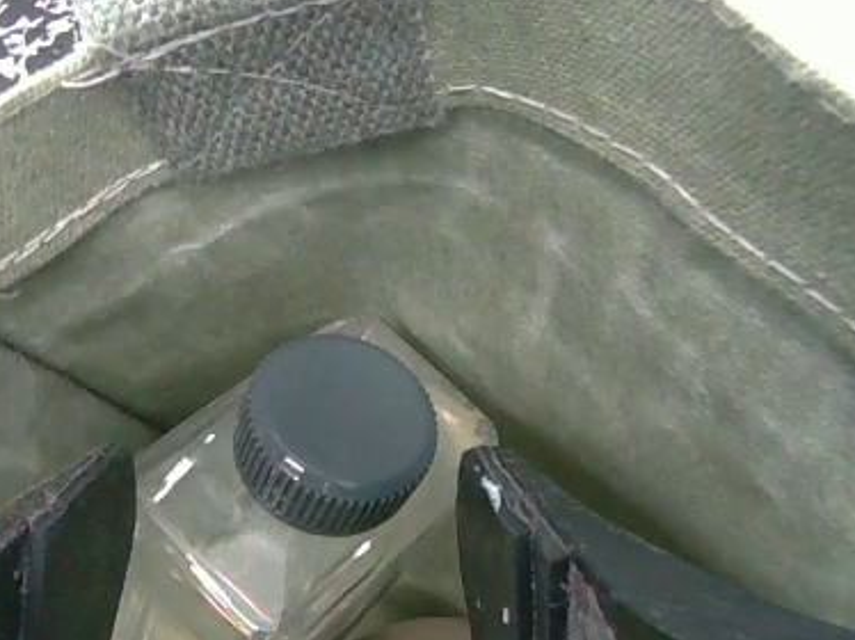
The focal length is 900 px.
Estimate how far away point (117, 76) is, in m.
0.104
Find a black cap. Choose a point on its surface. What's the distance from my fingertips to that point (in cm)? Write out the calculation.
Where the fingertips would meet: at (295, 461), depth ~ 14.9 cm
Black cap: at (334, 426), depth ~ 15.6 cm
Forward = object depth - fingertip depth = 15.6 - 14.9 = 0.7 cm
Right of the fingertips ~ 0.6 cm
Down from the fingertips ~ -0.5 cm
Straight-line distance = sqrt(forward**2 + right**2 + down**2) = sqrt(0.7**2 + 0.6**2 + (-0.5)**2) = 1.0 cm
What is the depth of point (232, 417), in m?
0.172
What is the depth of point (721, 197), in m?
0.105
